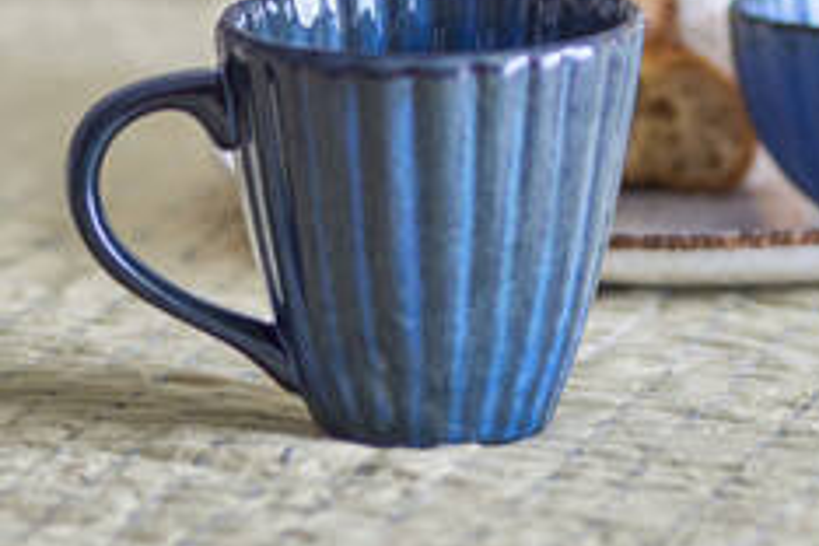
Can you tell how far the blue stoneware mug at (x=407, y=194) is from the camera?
Approximately 0.701 metres.
